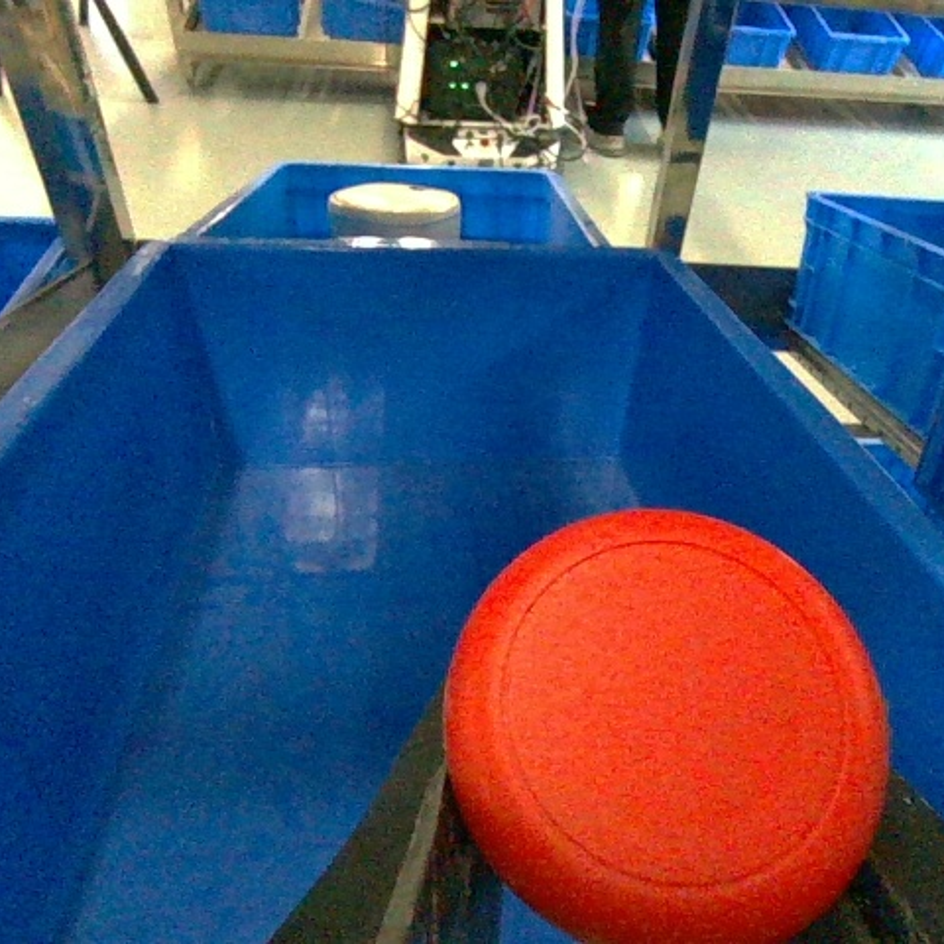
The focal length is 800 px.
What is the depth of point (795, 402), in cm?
37.3
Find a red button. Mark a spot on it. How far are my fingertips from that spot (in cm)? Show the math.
Where the fingertips would meet: at (611, 669), depth ≈ 10.0 cm
Red button: at (667, 722), depth ≈ 6.4 cm
Ahead = object depth − fingertip depth = 6.4 − 10.0 = -3.6 cm
Right of the fingertips ≈ 0.1 cm
Down from the fingertips ≈ -0.4 cm
Distance = √(ahead² + right² + down²) = √((-3.6)² + 0.1² + (-0.4)²) = 3.6 cm
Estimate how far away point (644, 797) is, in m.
0.062
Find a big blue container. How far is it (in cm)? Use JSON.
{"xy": [16, 463], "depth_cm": 30.0}
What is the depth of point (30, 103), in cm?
79.7
